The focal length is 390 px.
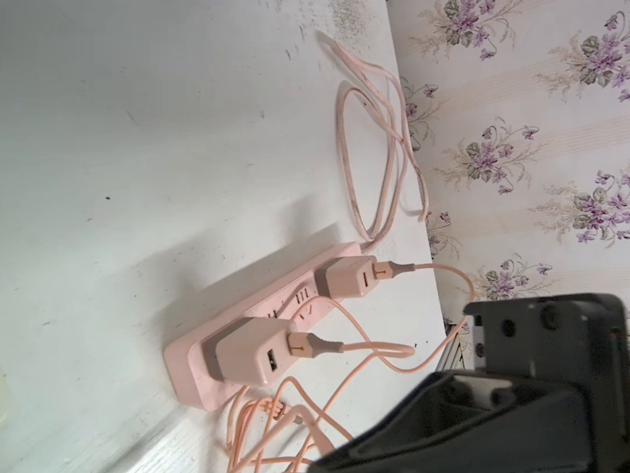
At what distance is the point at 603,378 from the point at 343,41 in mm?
466

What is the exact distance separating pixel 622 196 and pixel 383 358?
0.47m

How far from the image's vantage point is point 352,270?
323 mm

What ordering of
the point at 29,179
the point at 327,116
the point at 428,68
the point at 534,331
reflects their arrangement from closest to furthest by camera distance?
the point at 534,331
the point at 29,179
the point at 327,116
the point at 428,68

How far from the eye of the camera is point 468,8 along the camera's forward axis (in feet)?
2.04

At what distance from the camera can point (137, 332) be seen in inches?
9.58

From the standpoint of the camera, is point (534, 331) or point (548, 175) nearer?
point (534, 331)

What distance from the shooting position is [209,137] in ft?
1.00

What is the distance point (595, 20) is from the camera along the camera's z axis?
21.25 inches

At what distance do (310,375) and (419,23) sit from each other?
0.58 m

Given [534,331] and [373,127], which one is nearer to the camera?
[534,331]

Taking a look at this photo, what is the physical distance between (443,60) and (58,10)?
0.58 meters

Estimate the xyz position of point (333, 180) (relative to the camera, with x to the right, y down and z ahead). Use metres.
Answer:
(0.023, -0.057, 0.440)

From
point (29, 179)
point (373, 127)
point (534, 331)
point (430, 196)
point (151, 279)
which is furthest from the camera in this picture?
point (430, 196)

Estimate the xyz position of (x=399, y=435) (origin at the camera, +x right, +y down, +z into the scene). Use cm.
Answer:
(2.9, 6.4, 12.5)

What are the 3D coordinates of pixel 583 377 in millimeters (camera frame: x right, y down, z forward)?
(82, 40, 105)

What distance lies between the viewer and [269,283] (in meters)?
0.34

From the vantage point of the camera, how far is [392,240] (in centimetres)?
55.4

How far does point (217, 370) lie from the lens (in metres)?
0.24

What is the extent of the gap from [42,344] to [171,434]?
3.64 inches

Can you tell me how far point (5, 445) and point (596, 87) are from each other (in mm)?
743

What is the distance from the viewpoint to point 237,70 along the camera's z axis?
0.34 metres

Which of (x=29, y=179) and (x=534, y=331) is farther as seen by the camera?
(x=29, y=179)
